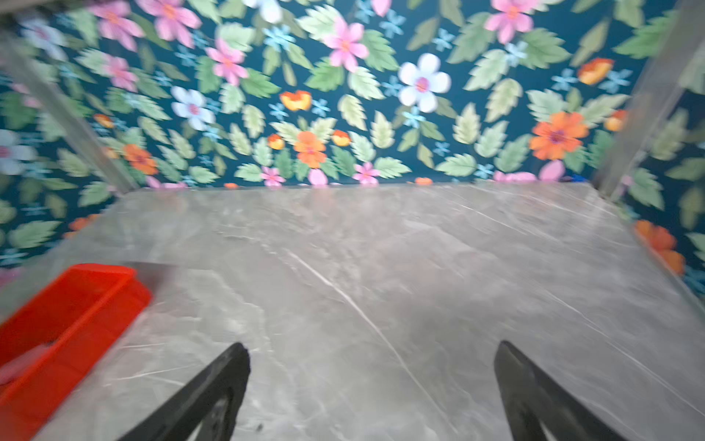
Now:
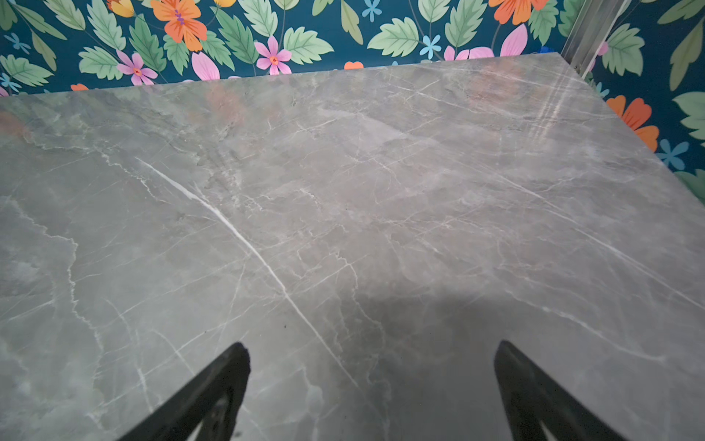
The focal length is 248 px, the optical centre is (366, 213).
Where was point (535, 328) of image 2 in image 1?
hidden
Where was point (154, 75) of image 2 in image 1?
[282, 180]
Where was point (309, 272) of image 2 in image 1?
[416, 350]
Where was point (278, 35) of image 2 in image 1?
[372, 161]
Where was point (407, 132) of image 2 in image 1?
[472, 246]
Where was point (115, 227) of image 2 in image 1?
[283, 301]
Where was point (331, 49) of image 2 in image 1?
[409, 170]
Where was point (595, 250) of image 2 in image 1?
[620, 359]
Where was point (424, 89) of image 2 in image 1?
[482, 209]
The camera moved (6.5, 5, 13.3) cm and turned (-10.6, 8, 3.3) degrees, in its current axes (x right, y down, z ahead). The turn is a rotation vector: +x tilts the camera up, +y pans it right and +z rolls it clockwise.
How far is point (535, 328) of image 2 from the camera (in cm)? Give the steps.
Same point in image 1: hidden, so can't triangulate
Depth ≈ 15.2 cm
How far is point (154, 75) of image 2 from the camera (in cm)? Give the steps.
Same point in image 1: (282, 180)
Lens distortion: small, but non-square pixels can throw off triangulation
Depth ≈ 41.7 cm
